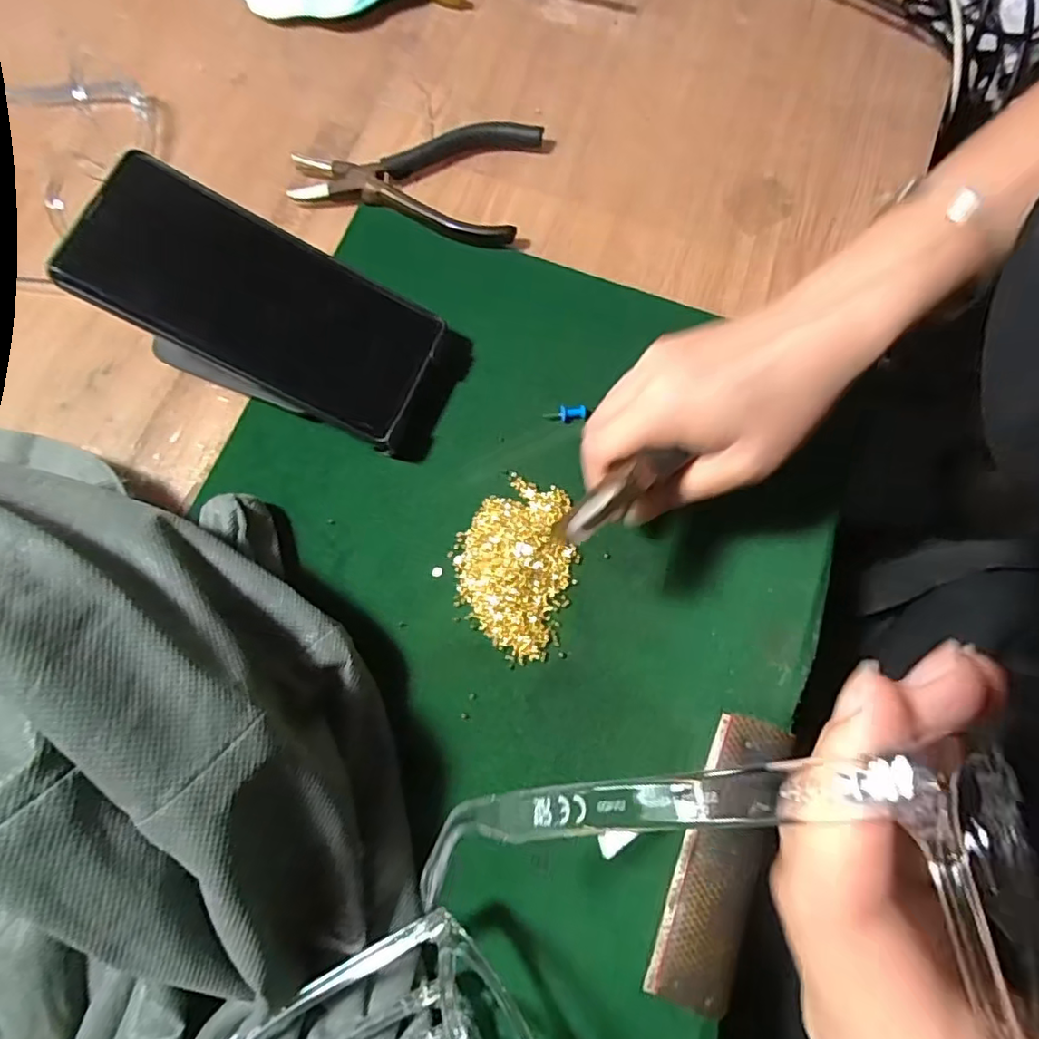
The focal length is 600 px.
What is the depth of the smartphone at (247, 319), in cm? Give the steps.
Opposite edges: (82, 211), (417, 392)
Actual size across the view ≈ 18.4 cm
Size in pixels = √((417 - 82)² + (392 - 211)²) = 381 px
Depth = focal length × actual size / size in pixels = 600 × 18.4 / 381 = 29.0 cm
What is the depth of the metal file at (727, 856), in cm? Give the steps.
Opposite edges: (764, 720), (683, 1008)
Actual size across the view ≈ 13.0 cm
Size in pixels = √((764 - 683)² + (1008 - 720)²) = 299 px
Depth = focal length × actual size / size in pixels = 600 × 13.0 / 299 = 26.1 cm
